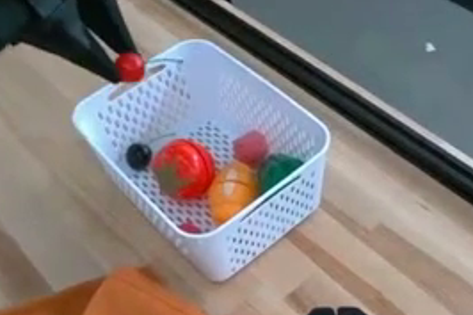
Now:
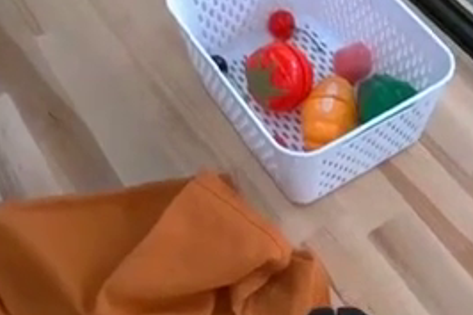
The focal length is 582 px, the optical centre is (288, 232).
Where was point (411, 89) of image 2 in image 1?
[300, 163]
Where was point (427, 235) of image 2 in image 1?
[338, 291]
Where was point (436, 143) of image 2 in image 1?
[336, 207]
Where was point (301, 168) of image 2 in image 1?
[206, 247]
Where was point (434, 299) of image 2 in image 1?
out of view
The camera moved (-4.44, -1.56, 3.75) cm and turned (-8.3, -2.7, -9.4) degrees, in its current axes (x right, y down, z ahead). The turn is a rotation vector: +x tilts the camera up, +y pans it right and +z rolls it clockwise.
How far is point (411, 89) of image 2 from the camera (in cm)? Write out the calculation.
Match in image 1: (300, 163)
Lens distortion: small
Corrected for the turn = (300, 163) rotated by (8.3, 2.7, 9.4) degrees = (347, 81)
Shift in x = 347 - 411 = -64 px
Pixels from centre = 347 - 288 = 59 px
Depth = (focal length * move right - pixels from centre * move ahead) / shift = (582 * (-4.44) - 59 * 3.75) / (-64) = (-2584.08 - 221.25) / (-64) = -2805.33 / (-64) = 43.8 cm
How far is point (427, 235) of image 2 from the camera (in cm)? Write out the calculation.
Match in image 1: (338, 291)
Lens distortion: small
Corrected for the turn = (338, 291) rotated by (8.3, 2.7, 9.4) degrees = (362, 217)
Shift in x = 362 - 427 = -65 px
Pixels from centre = 362 - 288 = 74 px
Depth = (focal length * move right - pixels from centre * move ahead) / shift = (582 * (-4.44) - 74 * 3.75) / (-65) = (-2584.08 - 277.5) / (-65) = -2861.58 / (-65) = 44.0 cm
